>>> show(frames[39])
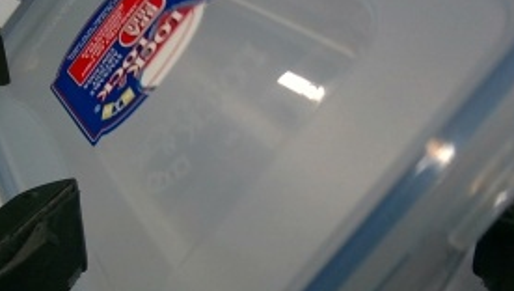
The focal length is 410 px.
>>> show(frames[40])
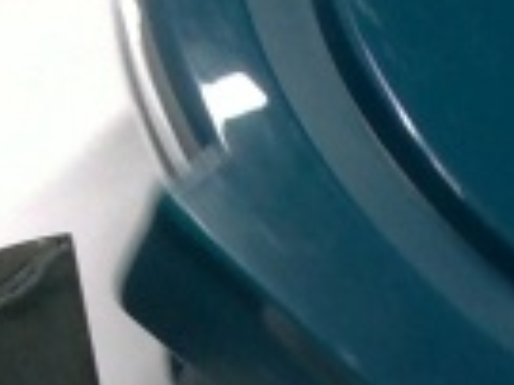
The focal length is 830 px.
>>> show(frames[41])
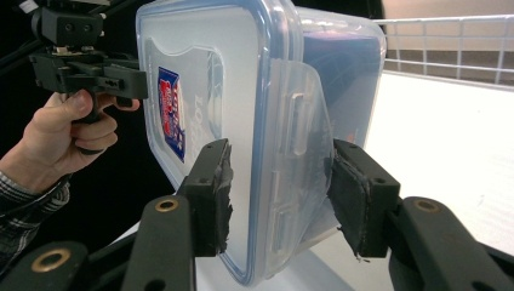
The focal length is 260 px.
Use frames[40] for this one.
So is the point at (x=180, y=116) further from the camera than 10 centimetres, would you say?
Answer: No.
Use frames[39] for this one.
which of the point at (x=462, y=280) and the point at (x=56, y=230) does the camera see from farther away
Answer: point at (x=462, y=280)
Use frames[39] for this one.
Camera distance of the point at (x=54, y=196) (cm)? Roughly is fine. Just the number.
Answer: 7
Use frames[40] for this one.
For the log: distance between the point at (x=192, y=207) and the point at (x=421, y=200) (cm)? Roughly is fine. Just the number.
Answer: 2
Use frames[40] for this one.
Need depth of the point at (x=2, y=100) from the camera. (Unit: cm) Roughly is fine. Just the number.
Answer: 16
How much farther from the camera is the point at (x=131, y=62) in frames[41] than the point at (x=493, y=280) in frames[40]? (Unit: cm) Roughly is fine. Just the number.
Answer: 19
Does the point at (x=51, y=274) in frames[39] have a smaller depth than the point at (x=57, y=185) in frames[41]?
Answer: Yes.
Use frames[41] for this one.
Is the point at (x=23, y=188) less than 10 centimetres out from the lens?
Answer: No.
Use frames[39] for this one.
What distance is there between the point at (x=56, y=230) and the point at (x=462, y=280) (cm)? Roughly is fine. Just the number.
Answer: 10
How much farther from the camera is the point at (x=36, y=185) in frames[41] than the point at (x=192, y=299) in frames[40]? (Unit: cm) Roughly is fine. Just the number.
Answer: 22
